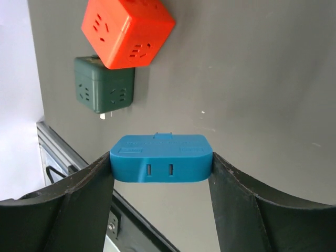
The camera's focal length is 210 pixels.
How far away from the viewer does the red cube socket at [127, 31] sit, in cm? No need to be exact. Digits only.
17
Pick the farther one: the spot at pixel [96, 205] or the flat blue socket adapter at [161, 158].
flat blue socket adapter at [161, 158]
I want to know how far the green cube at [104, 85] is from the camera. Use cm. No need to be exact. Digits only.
23
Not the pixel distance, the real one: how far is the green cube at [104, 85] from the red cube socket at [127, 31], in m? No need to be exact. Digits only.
0.08
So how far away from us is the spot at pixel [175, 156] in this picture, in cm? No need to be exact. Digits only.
12
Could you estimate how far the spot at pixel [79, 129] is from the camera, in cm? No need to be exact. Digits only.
42
